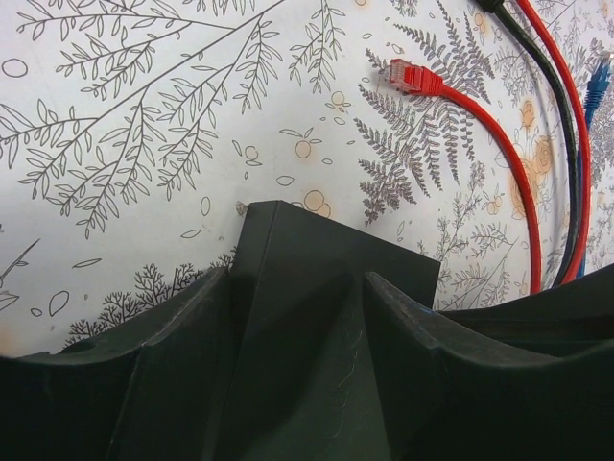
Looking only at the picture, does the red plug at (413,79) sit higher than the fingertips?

Yep

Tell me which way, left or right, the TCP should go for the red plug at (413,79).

Right

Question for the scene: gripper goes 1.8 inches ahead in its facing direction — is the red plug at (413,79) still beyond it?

Yep

